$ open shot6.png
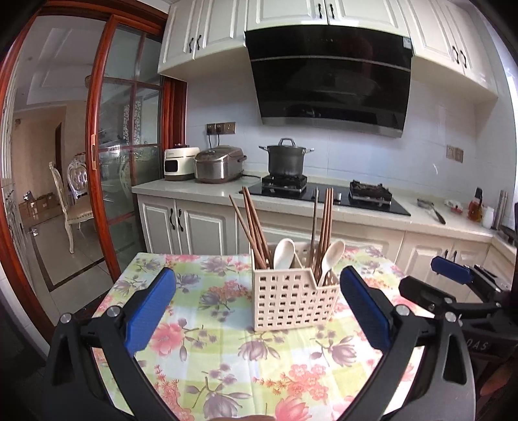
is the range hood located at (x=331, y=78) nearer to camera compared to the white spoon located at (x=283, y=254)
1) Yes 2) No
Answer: 2
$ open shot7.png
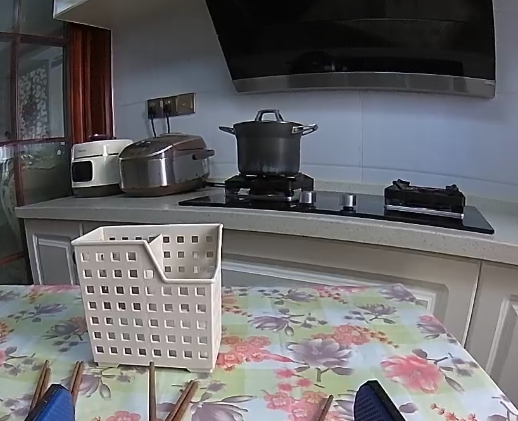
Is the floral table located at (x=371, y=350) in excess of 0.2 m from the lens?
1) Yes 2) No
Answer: 1
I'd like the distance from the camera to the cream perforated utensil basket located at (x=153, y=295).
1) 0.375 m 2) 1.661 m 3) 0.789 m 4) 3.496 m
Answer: 1
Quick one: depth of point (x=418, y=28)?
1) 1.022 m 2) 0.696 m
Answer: 1
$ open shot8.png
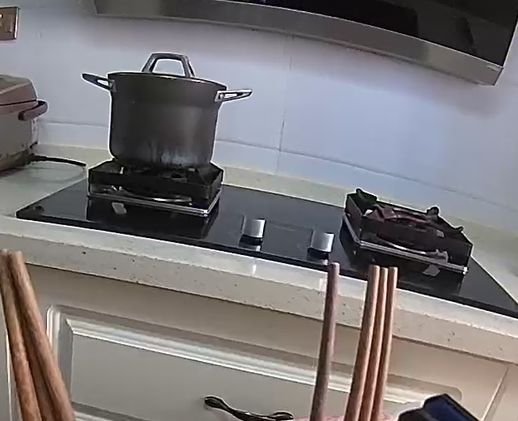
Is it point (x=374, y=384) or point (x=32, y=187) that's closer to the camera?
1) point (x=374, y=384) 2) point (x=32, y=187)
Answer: 1
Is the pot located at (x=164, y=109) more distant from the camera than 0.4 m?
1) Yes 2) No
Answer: 1
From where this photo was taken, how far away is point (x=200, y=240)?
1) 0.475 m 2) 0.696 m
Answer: 2
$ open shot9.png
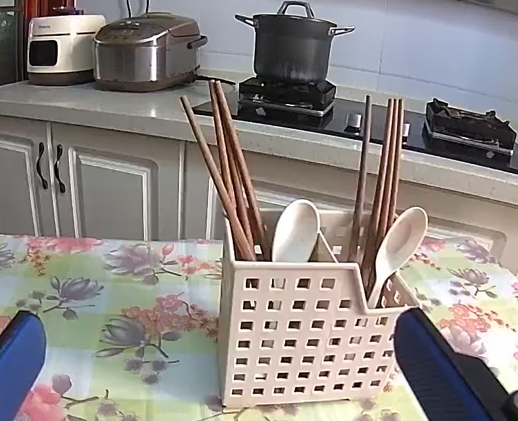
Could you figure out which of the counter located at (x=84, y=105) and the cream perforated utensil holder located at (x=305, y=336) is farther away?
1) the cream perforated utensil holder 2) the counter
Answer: 2
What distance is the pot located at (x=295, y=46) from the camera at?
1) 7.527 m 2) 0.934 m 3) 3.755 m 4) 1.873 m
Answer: 2
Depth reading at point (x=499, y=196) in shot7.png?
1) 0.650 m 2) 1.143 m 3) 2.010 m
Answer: 2
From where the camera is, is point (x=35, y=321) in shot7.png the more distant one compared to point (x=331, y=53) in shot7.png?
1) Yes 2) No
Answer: 2
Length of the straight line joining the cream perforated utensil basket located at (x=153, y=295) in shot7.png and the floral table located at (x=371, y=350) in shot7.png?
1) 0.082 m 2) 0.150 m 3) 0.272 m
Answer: 3
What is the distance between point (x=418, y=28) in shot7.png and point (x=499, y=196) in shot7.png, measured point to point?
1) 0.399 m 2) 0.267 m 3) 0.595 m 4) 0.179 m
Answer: 3
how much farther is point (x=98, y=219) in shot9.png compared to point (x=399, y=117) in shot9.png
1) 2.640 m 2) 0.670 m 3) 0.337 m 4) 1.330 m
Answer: 2
